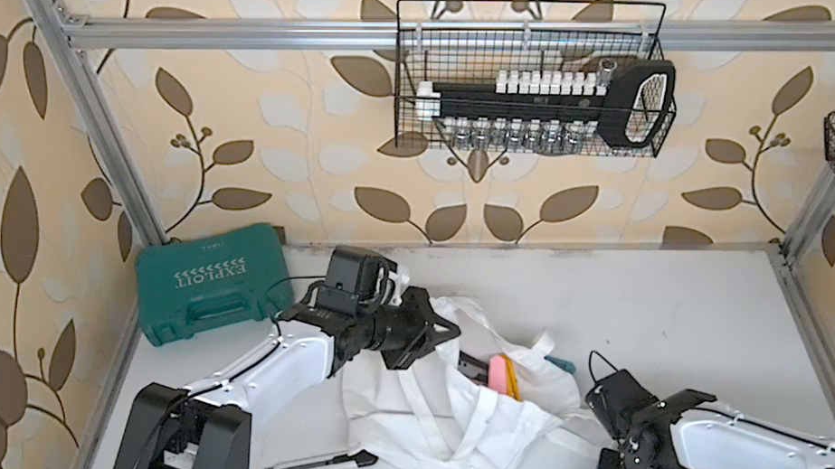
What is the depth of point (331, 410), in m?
1.009
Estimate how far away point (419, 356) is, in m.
0.854
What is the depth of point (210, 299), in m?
1.095
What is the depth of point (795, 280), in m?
1.237
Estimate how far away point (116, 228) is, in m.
1.139
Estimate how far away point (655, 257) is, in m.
1.230
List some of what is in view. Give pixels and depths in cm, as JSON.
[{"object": "silver black utility knife", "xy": [328, 460], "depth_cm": 95.5}, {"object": "black socket bit holder", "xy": [510, 112], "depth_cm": 87.0}, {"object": "green plastic tool case", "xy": [238, 276], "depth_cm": 112.2}]
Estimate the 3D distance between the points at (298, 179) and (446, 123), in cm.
37.2
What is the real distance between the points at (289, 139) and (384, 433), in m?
0.505
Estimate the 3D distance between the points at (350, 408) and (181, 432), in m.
0.470
